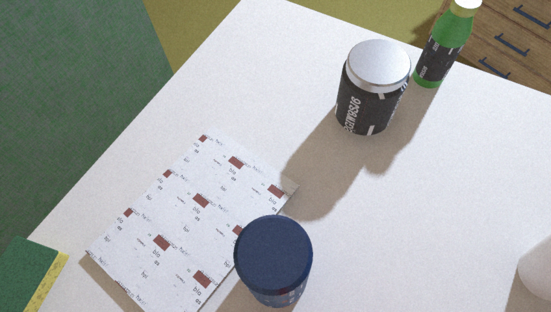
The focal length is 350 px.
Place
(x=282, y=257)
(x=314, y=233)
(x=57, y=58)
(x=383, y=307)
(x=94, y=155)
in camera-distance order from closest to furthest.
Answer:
(x=282, y=257), (x=383, y=307), (x=314, y=233), (x=57, y=58), (x=94, y=155)

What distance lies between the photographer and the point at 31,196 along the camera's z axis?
0.827 m

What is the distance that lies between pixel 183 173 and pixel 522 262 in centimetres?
40.1

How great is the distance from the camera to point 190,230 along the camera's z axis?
413mm

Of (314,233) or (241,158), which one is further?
(241,158)

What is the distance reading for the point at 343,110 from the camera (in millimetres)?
451

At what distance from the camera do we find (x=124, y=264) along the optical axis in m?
0.397

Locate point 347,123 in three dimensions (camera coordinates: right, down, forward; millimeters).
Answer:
(95, -42, 463)

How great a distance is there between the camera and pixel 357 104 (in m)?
0.420

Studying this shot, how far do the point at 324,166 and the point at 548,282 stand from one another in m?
0.255

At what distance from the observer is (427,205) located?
1.400ft

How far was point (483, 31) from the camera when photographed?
4.298 feet

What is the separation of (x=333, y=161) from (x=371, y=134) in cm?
6.3

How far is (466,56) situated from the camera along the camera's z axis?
4.695ft

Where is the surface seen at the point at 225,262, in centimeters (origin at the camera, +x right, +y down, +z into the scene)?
(-5.6, 12.0, 39.4)

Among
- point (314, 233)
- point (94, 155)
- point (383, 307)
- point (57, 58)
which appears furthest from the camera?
point (94, 155)

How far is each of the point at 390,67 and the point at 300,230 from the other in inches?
8.63

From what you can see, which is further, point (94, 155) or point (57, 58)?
point (94, 155)

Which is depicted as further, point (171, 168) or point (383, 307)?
point (171, 168)

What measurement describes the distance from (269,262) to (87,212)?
0.278m

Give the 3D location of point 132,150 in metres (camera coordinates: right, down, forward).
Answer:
(-0.194, -0.008, 0.478)

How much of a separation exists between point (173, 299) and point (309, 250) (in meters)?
0.182

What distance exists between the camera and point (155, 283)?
38.7cm
